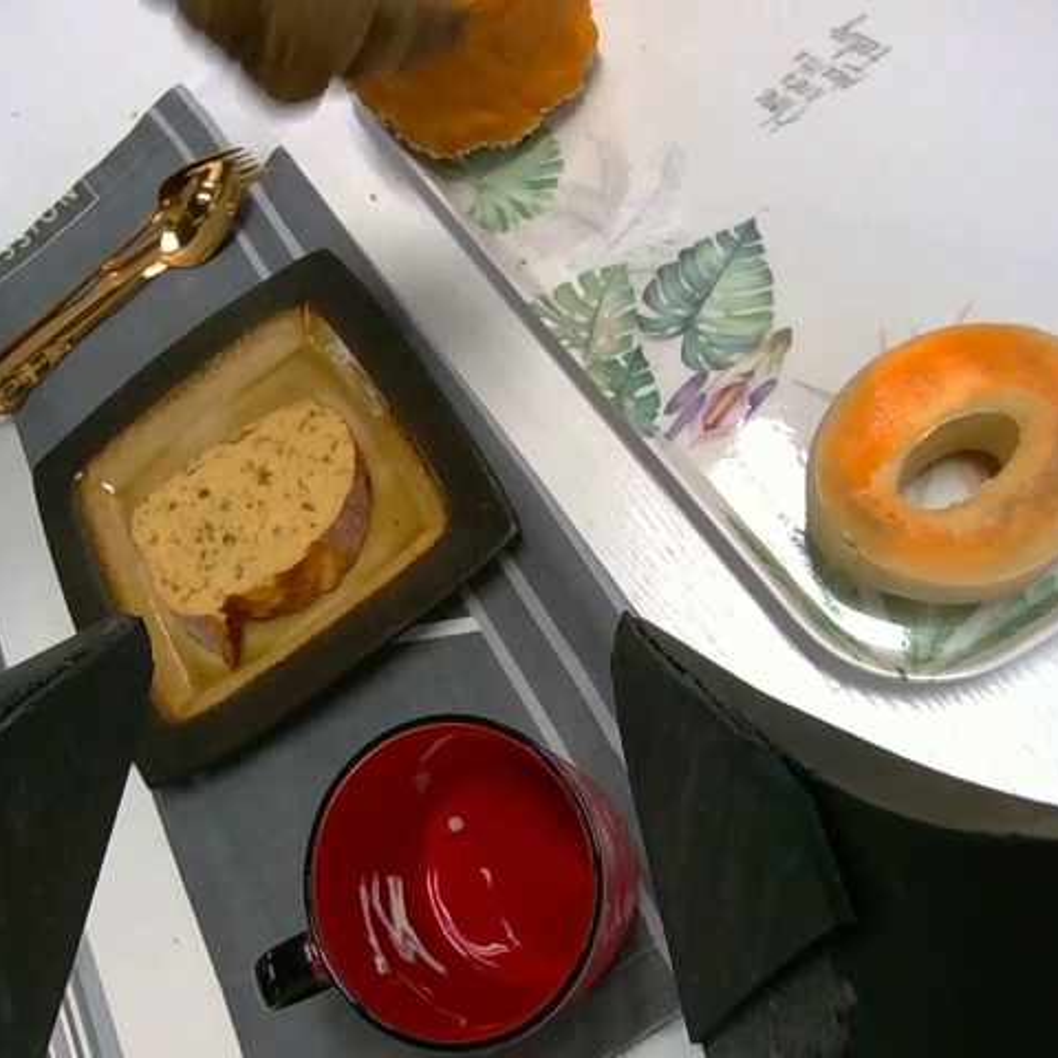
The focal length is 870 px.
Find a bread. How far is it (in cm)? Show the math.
Location: (256, 527)
Endpoints: (166, 601), (355, 450)
Apparent size = √((355 − 166)² + (601 − 450)²) = 242 px
Actual size ≈ 10.6 cm
Depth = focal length × actual size / apparent size = 870 × 10.6 / 242 = 38.1 cm
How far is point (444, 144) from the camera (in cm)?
41.0
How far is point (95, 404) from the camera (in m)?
0.477
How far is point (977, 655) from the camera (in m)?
0.274
